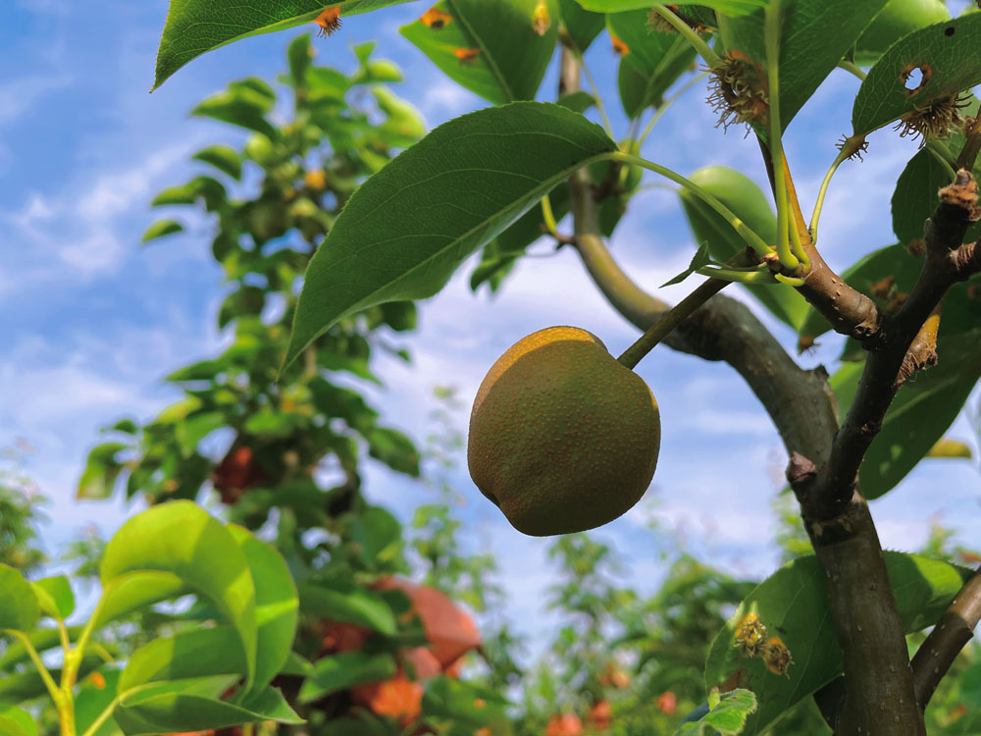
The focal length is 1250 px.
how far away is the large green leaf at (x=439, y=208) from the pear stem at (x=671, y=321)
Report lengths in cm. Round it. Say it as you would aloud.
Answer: six centimetres
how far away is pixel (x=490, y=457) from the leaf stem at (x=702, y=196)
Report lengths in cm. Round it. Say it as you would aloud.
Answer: eight centimetres
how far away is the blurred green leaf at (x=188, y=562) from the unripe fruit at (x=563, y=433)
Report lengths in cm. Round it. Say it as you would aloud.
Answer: fourteen centimetres
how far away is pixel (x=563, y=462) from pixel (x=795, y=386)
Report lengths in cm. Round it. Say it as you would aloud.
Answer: eight centimetres
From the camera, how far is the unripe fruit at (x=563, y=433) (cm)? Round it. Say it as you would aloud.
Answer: twenty-seven centimetres
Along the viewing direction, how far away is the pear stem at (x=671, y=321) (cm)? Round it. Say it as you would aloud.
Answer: twenty-eight centimetres
